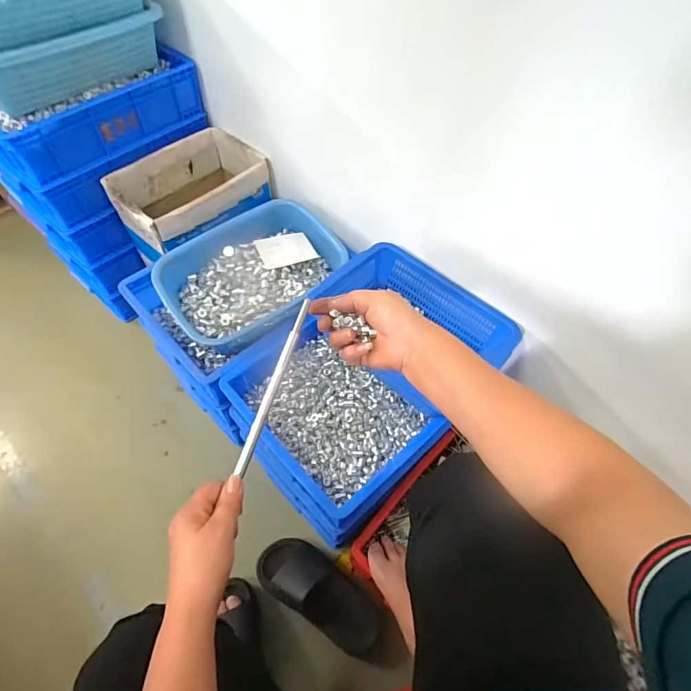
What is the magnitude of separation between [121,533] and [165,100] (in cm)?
91.7

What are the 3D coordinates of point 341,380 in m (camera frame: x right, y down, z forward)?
(-0.008, 0.063, 0.755)

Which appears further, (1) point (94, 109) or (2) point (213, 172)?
(2) point (213, 172)

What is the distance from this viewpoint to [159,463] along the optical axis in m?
0.93

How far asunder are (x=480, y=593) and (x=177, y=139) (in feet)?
3.45

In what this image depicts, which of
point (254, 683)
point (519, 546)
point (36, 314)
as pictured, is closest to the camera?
point (519, 546)

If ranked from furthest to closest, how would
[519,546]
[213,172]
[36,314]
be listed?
[36,314], [213,172], [519,546]

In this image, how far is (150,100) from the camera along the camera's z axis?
0.89 meters

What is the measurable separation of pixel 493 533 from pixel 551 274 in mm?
471

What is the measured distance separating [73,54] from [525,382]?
1.05 meters

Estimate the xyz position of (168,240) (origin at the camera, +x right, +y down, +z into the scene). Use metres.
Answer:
(-0.358, -0.212, 0.843)

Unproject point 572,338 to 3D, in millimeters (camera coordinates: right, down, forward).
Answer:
(369, -11, 678)

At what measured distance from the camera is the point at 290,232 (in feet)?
3.06

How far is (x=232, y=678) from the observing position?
43.9cm

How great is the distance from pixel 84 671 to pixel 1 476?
727 millimetres

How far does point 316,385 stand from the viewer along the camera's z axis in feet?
2.46

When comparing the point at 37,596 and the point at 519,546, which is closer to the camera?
the point at 519,546

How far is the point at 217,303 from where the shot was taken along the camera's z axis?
826 millimetres

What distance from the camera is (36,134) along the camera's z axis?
2.556 ft

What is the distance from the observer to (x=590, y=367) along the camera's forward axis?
677 mm

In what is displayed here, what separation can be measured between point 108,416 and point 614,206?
3.603 feet

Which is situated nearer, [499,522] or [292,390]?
[499,522]

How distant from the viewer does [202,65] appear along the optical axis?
90.7cm
